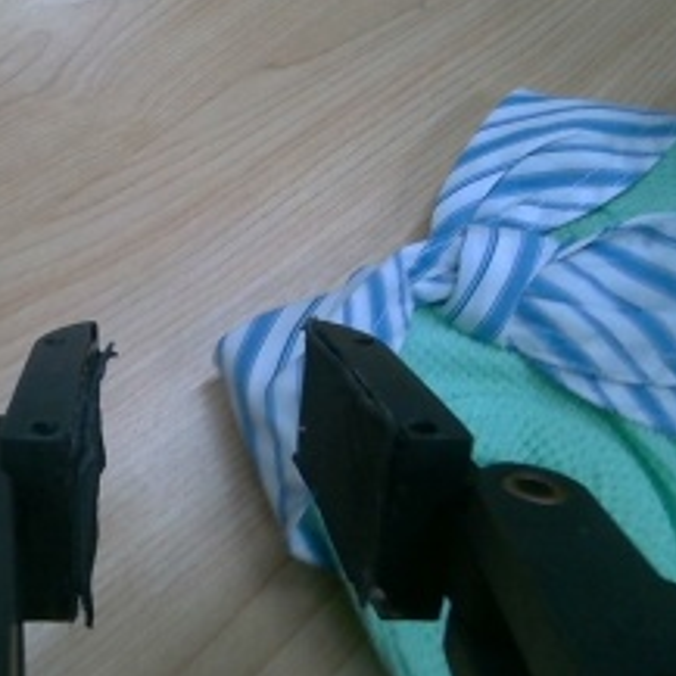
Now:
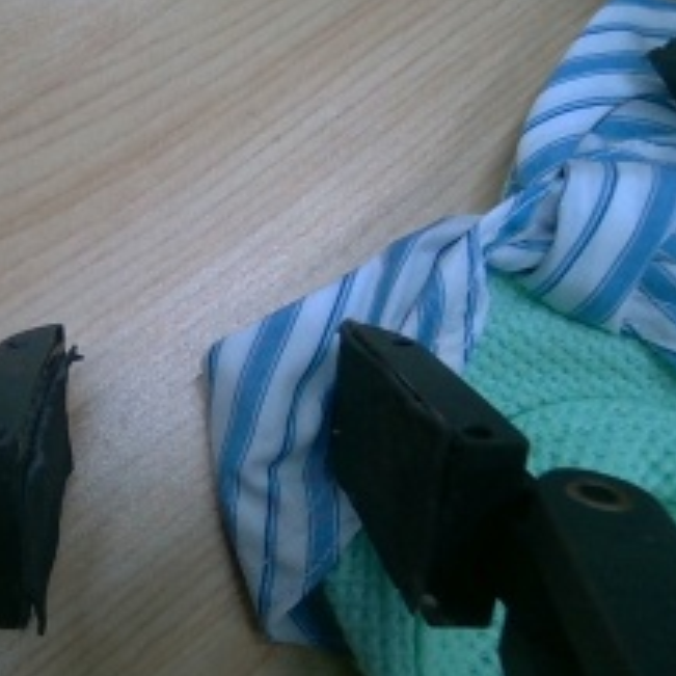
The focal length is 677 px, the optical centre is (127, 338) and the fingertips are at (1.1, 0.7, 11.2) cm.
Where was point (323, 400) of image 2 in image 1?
[292, 397]
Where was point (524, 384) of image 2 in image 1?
[441, 383]
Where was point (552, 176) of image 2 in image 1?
[456, 234]
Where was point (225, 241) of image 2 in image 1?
[229, 289]
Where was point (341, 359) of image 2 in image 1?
[306, 357]
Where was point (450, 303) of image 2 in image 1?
[388, 319]
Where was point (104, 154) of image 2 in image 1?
[138, 226]
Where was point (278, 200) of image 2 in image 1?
[267, 260]
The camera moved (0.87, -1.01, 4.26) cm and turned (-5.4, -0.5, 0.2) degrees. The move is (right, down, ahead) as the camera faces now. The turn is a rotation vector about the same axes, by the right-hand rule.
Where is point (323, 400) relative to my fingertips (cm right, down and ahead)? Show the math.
In image 1: (292, 397)
Lens distortion: small
With the camera's turn undone = (292, 397) rotated by (5.4, 0.5, -0.2) degrees = (298, 333)
Parallax in y = 333 - 400 = -67 px
Pixels from centre = 333 - 338 = -5 px
Depth = (focal length · move down - pixels from centre · move ahead) / parallax = (677 · (-1.01) - (-5) · 4.26) / (-67) = (-683.77 - (-21.3)) / (-67) = -662.47 / (-67) = 9.9 cm
Right of the camera = (x - centre x) · depth / focal length = (323 - 127) · 9.9 / 677 = 2.9 cm
Down from the camera = (y - centre y) · depth / focal length = (400 - 338) · 9.9 / 677 = 0.9 cm
From the fingertips = (right, down, depth) - fingertips = (2.9, 0.9, 9.9) - (1.1, 0.7, 11.2) = (1.8, 0.2, -1.3) cm
Between the fingers? yes
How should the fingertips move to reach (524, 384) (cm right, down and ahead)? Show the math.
In image 1: (441, 383)
Lens distortion: small
With the camera's turn undone = (441, 383) rotated by (5.4, 0.5, -0.2) degrees = (448, 318)
Parallax in x = 448 - 524 = -76 px
Pixels from centre = 448 - 127 = 321 px
Depth = (focal length · move right - pixels from centre · move ahead) / parallax = (677 · 0.87 - 321 · 4.26) / (-76) = (588.99 - 1367.46) / (-76) = -778.47 / (-76) = 10.2 cm
Right of the camera = (x - centre x) · depth / focal length = (524 - 127) · 10.2 / 677 = 6.0 cm
Down from the camera = (y - centre y) · depth / focal length = (384 - 338) · 10.2 / 677 = 0.7 cm
From the fingertips = (right, down, depth) - fingertips = (6.0, 0.7, 10.2) - (1.1, 0.7, 11.2) = (4.9, 0.0, -1.0) cm
Between the fingers? no
